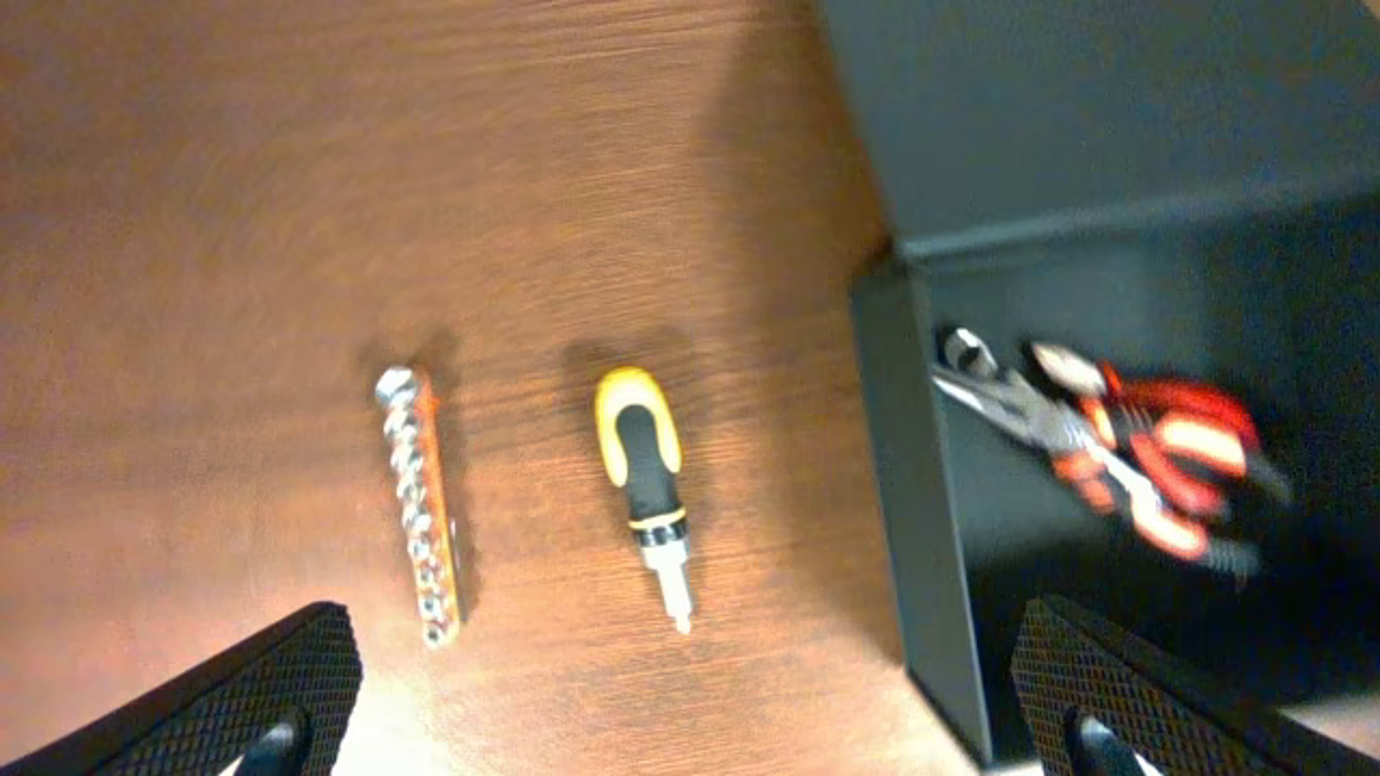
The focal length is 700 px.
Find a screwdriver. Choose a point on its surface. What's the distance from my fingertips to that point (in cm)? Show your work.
Where the fingertips would meet: pixel (685, 637), depth ≈ 9.5 cm
Screwdriver: pixel (639, 442), depth ≈ 28.8 cm
Forward = object depth - fingertip depth = 28.8 - 9.5 = 19.3 cm
Right of the fingertips ≈ -2.1 cm
Down from the fingertips ≈ -1.2 cm
Straight-line distance = sqrt(forward^2 + right^2 + down^2) = sqrt(19.3^2 + (-2.1)^2 + (-1.2)^2) = 19.5 cm
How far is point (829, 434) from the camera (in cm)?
31.8
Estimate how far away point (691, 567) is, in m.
0.320
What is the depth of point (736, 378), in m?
0.317
